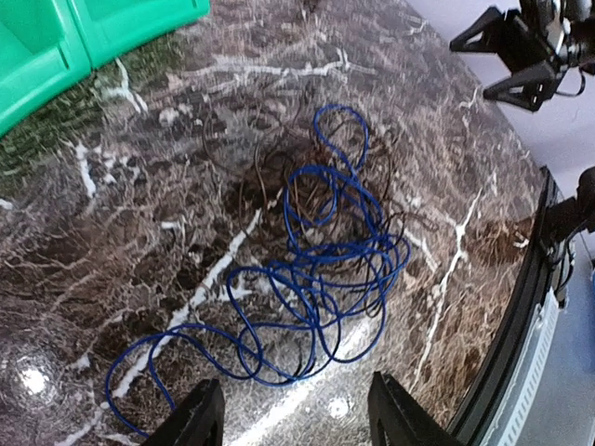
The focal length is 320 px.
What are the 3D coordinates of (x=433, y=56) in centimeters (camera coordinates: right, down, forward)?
(24.6, -28.7, 45.5)

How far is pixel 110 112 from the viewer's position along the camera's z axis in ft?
0.617

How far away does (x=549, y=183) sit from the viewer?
0.523 meters

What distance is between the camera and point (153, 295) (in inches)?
6.43

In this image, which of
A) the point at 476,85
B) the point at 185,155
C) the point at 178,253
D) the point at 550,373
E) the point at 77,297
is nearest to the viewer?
the point at 77,297

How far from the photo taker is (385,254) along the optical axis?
0.240 metres

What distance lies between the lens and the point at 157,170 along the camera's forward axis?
190 millimetres

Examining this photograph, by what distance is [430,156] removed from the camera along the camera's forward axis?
1.061 feet

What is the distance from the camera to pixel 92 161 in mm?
173

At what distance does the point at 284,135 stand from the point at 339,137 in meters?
0.055

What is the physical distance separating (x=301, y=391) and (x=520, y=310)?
30.2cm

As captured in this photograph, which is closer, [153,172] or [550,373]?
[153,172]

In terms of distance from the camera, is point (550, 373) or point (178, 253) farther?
point (550, 373)

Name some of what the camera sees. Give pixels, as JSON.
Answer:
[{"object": "black cable", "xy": [261, 178]}, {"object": "blue cable", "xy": [321, 273]}]

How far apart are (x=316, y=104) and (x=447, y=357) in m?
0.251

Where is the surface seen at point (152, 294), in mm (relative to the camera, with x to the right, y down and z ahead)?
(-76, 39, 163)

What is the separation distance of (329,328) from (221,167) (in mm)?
129

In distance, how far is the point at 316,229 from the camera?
0.224 metres
